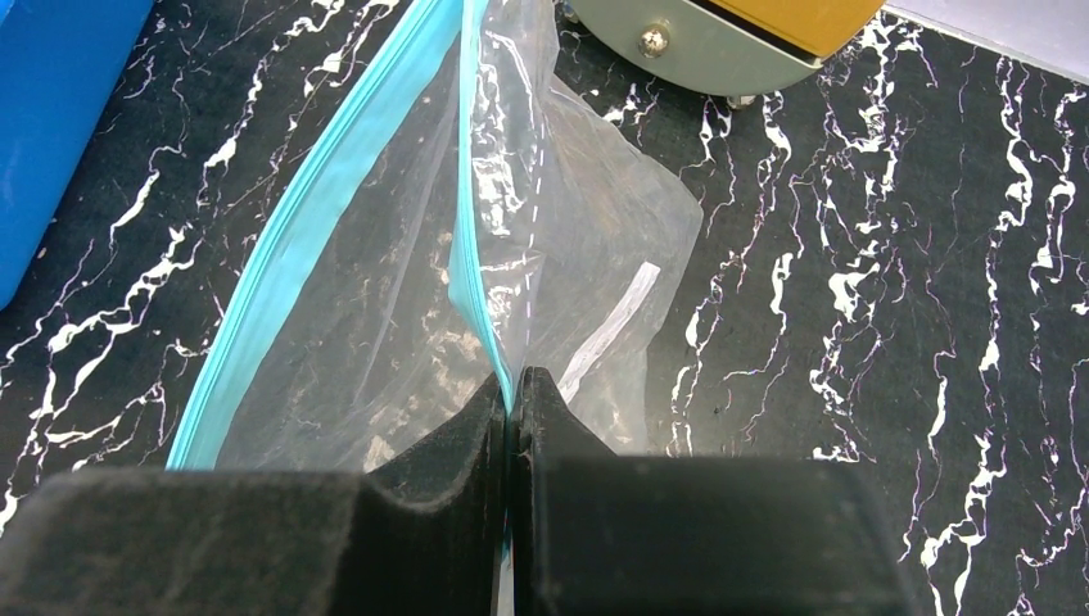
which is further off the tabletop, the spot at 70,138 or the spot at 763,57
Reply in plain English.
It's the spot at 763,57.
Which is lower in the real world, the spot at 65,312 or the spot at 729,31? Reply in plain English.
The spot at 65,312 is lower.
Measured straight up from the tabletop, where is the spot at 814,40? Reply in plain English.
Its height is 10.5 centimetres.
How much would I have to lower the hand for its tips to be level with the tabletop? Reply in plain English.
The drop is 23.5 centimetres.
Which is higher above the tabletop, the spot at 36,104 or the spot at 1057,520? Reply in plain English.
It's the spot at 36,104.
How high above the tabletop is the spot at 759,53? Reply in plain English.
It's 8.3 centimetres up.
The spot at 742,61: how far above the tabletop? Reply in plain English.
Its height is 7.2 centimetres.
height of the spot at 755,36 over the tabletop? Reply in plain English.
It's 9.1 centimetres up.
